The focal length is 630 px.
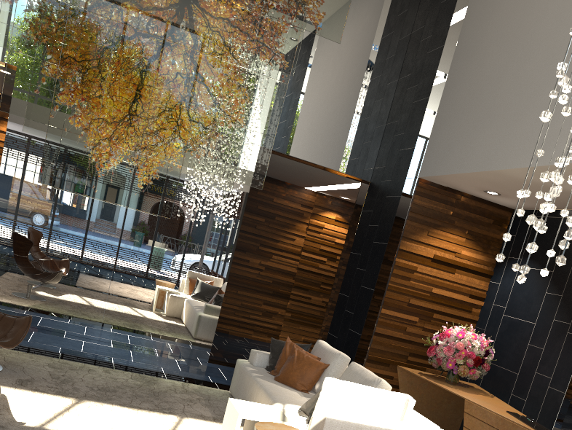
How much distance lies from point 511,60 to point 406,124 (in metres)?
1.95

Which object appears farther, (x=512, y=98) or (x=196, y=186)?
(x=196, y=186)

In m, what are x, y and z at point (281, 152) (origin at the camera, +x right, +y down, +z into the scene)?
(-0.06, -0.74, 8.29)

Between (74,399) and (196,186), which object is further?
(196,186)

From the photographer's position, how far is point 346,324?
799 cm

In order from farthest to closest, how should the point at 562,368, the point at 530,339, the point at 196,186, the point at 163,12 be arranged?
1. the point at 196,186
2. the point at 163,12
3. the point at 530,339
4. the point at 562,368

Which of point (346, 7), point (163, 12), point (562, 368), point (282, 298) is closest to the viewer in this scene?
point (562, 368)

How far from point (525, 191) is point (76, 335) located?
6.19m

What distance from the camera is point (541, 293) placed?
6.65 m

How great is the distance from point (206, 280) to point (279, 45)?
280cm

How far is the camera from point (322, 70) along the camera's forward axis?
8.42m

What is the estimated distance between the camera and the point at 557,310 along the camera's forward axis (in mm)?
6326

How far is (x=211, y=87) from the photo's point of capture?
281 inches

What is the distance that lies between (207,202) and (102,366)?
8.33 feet

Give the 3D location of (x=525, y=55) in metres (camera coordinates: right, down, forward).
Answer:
(2.10, -1.35, 6.03)

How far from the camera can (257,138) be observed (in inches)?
286

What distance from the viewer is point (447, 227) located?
7.39m

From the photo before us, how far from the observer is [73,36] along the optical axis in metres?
6.77

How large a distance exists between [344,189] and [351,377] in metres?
5.25

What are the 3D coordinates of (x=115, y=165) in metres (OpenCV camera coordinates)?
(-1.77, -0.49, 6.87)

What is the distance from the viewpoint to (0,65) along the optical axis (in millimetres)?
7706

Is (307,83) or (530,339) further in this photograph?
(307,83)

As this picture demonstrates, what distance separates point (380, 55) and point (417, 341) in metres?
3.65
